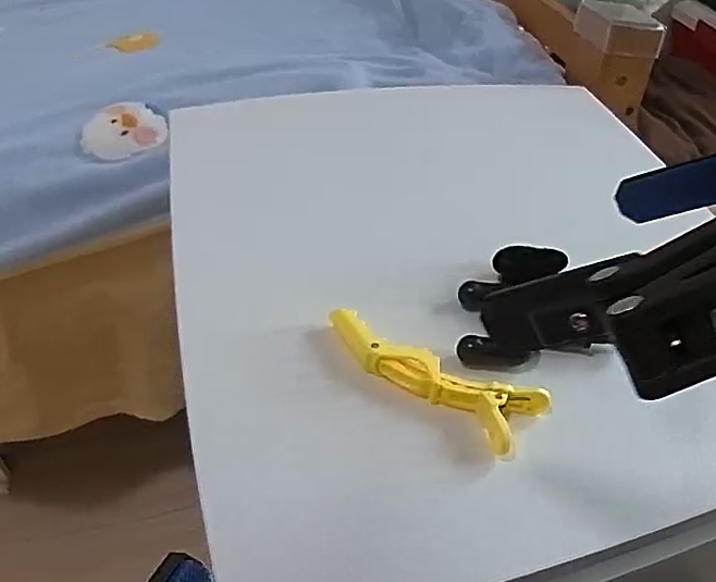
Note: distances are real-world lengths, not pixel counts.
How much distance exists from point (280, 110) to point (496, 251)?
0.725 feet

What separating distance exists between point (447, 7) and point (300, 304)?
0.56 m

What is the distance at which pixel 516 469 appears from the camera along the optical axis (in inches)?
10.17

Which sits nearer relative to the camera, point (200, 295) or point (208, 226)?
point (200, 295)

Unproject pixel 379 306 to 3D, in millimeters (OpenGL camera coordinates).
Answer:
(10, -7, -327)

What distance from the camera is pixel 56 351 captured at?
58.6 cm

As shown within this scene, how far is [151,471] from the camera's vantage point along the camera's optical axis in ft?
2.63

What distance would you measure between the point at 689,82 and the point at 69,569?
1.62 metres

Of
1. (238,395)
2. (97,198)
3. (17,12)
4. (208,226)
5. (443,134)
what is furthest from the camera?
(17,12)

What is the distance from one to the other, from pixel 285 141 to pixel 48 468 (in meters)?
0.60

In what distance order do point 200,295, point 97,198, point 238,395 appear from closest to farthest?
1. point 238,395
2. point 200,295
3. point 97,198

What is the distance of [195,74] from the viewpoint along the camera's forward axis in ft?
2.09

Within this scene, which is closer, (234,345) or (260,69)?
(234,345)

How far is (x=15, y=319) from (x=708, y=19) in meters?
1.67

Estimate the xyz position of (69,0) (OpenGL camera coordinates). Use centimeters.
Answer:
(-48.4, 47.7, -94.8)

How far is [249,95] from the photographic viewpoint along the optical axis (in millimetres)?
595

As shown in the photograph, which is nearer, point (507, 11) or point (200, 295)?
point (200, 295)

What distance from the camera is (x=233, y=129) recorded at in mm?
456

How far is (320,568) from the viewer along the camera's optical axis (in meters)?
0.23

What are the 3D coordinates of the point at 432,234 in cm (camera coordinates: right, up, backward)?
(4.1, 3.2, -37.3)

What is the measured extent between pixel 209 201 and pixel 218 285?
0.08 m

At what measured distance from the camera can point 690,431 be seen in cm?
27.3

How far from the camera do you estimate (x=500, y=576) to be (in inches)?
8.80
